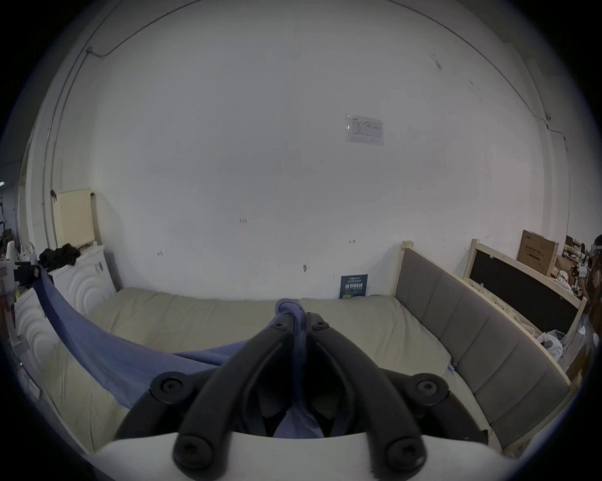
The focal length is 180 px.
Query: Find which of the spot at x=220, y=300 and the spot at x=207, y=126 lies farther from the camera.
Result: spot at x=220, y=300
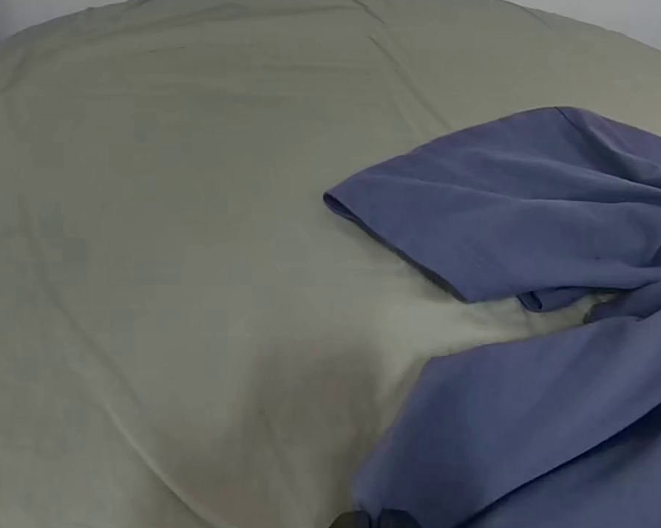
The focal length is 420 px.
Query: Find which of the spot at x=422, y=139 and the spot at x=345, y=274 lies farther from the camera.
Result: spot at x=422, y=139
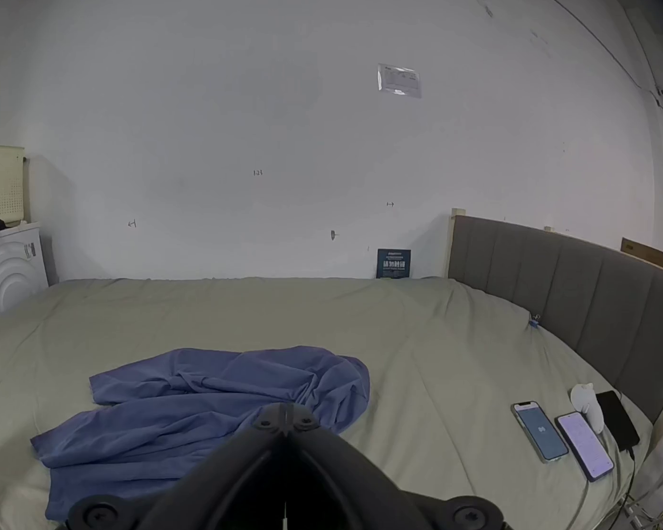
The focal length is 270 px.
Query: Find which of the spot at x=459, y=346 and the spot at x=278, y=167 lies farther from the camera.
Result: spot at x=278, y=167
